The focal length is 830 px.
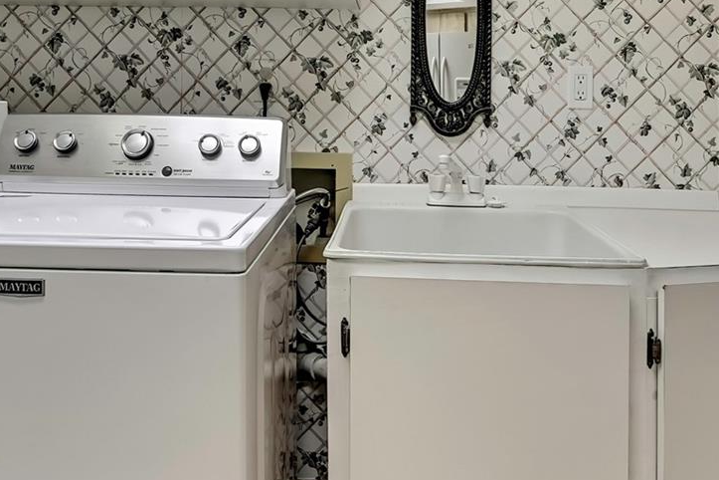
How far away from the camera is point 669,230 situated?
6.52 ft

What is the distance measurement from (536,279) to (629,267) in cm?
16

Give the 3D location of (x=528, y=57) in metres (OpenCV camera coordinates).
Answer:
(0.46, -0.51, 2.29)

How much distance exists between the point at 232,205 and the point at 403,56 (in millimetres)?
760

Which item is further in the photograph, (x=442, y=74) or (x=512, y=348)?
(x=442, y=74)

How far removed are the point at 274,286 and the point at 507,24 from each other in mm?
1070

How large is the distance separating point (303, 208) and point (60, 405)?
110 centimetres

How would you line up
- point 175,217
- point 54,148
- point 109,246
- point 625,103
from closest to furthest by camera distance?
point 109,246 < point 175,217 < point 54,148 < point 625,103

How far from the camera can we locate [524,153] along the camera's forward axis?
2335 mm

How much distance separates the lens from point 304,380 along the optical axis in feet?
7.83

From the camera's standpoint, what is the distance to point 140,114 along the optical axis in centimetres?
210

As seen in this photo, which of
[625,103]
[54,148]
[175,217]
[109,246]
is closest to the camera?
[109,246]

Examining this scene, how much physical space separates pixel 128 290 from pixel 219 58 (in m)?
1.09

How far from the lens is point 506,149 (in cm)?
233

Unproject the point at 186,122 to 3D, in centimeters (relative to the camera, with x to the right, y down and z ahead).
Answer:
(-43, -29, 198)

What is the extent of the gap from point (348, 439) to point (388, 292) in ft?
0.94

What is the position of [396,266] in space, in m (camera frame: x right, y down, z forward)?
(0.06, 0.04, 1.57)

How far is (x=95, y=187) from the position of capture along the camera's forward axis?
1.94 metres

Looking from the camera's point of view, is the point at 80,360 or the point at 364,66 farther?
the point at 364,66

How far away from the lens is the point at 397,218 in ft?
7.12

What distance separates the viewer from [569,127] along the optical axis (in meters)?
2.33

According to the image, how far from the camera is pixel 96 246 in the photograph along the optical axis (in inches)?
51.0

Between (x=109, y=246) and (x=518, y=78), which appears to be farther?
(x=518, y=78)
